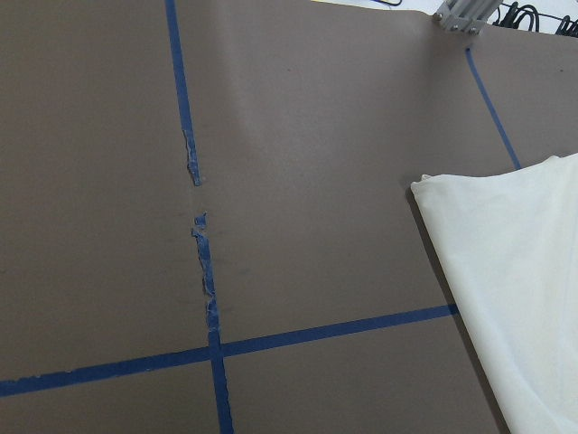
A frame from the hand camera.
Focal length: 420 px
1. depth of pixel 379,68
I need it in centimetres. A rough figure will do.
51 centimetres.
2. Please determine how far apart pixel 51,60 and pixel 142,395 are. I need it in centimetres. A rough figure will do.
I'd say 31 centimetres.
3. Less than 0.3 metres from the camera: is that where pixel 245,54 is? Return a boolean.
False
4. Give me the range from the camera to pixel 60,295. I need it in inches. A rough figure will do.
12 inches from the camera.
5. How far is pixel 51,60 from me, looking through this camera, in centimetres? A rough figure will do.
38 centimetres, roughly.
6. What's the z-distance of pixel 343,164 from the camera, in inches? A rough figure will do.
Approximately 17 inches.
